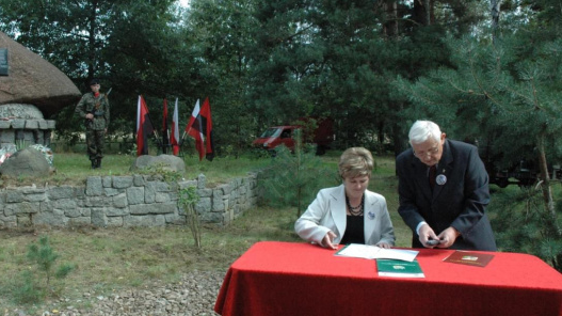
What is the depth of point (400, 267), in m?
2.773
